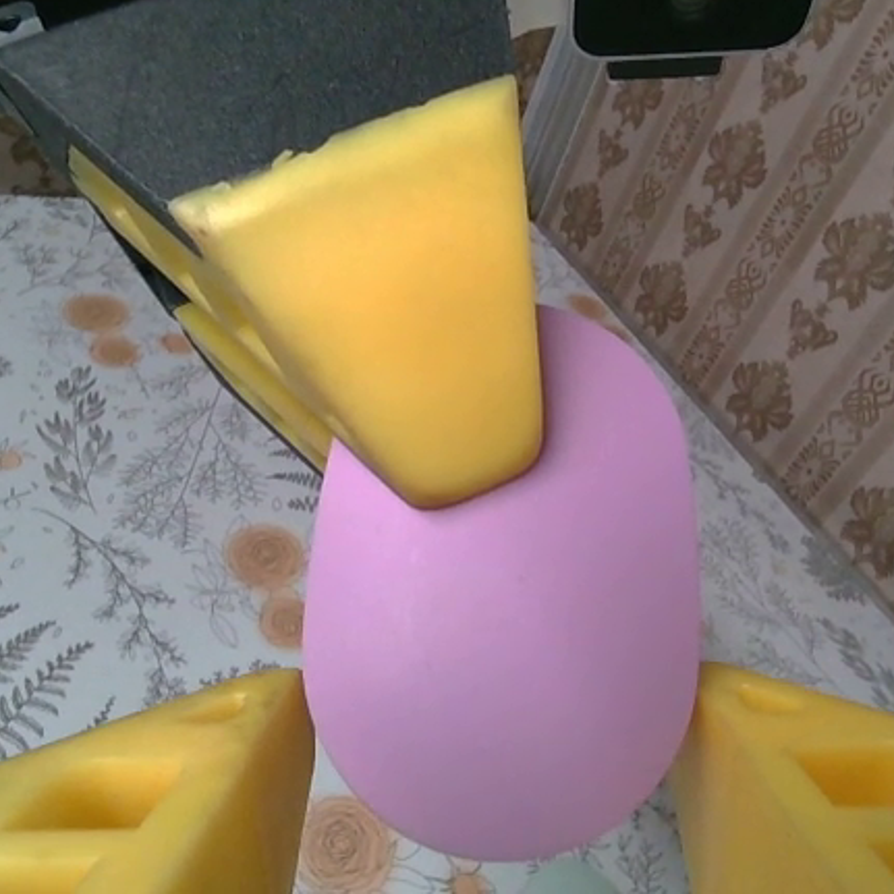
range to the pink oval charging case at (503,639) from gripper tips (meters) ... 0.018
